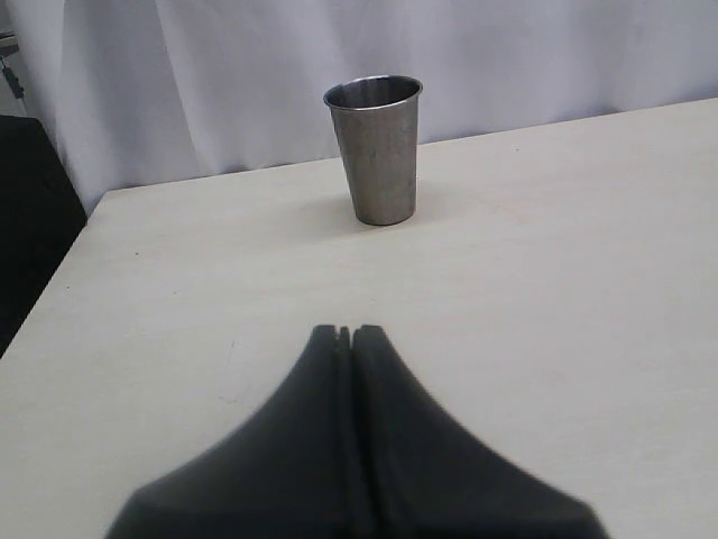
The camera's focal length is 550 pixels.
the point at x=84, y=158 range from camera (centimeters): 64.2
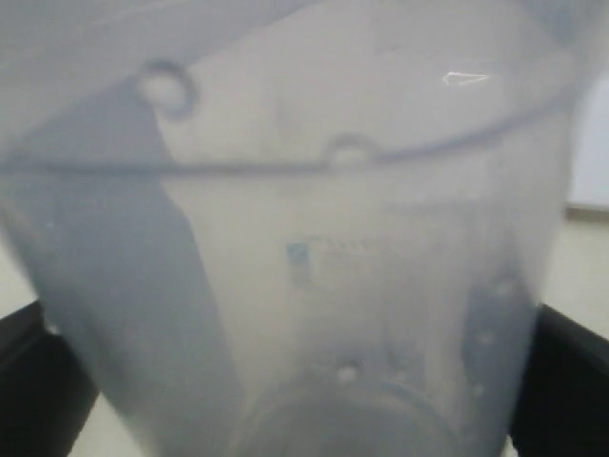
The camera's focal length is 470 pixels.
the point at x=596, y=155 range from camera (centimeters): 25.5
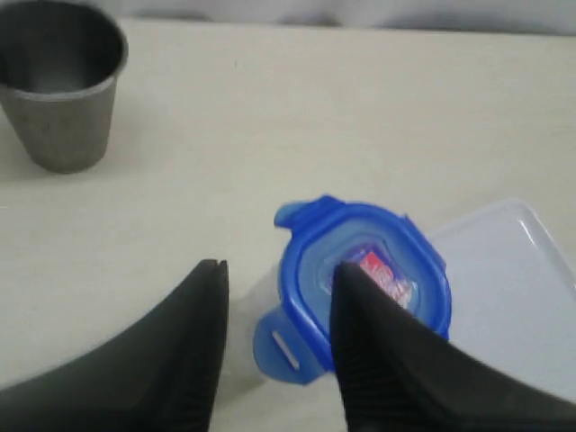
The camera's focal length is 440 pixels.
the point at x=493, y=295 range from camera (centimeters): 44.8
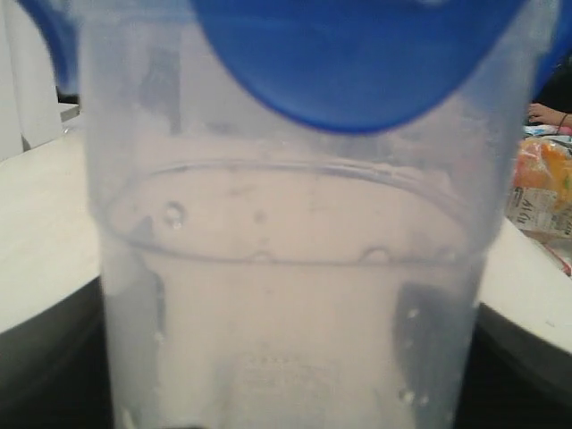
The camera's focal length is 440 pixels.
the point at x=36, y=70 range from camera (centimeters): 68.7
